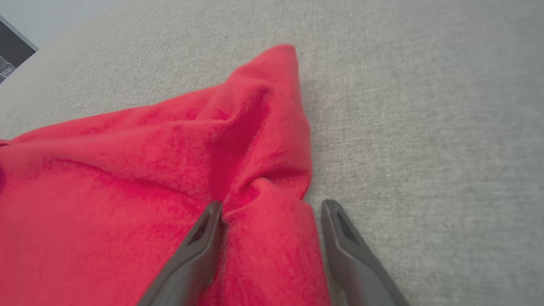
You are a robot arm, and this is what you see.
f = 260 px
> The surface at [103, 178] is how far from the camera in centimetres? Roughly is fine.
approx. 13 cm
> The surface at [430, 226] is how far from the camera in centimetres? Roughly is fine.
approx. 8 cm
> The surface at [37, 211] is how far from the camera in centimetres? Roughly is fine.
approx. 13 cm
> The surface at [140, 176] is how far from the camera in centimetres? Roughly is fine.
approx. 11 cm
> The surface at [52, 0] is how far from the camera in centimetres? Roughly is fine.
approx. 73 cm
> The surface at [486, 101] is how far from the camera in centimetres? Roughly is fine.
approx. 9 cm
